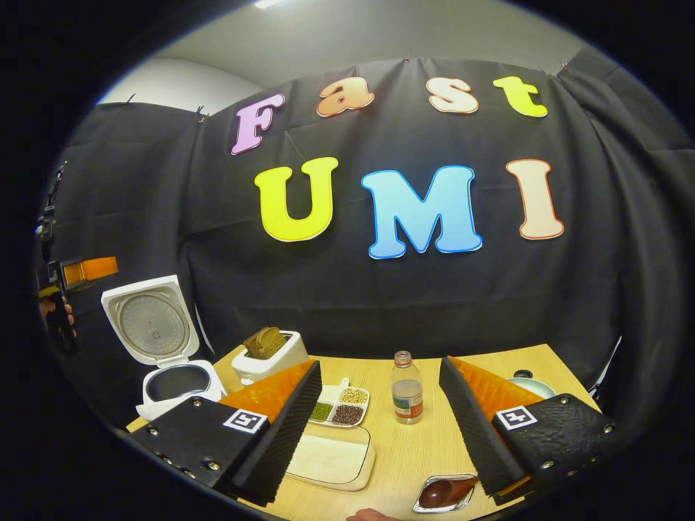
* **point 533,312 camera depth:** 61.7 centimetres
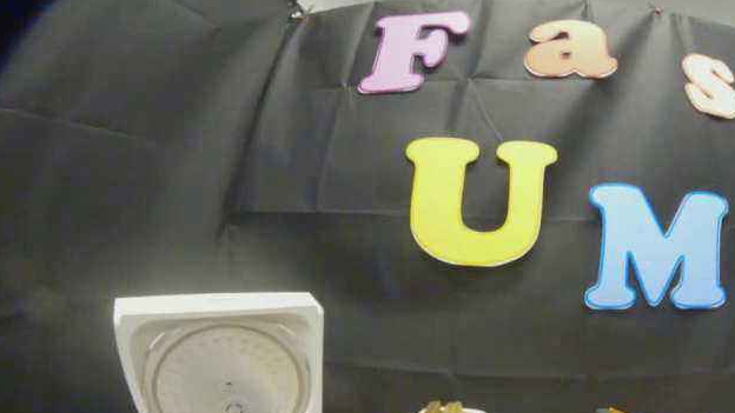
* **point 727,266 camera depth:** 58.9 centimetres
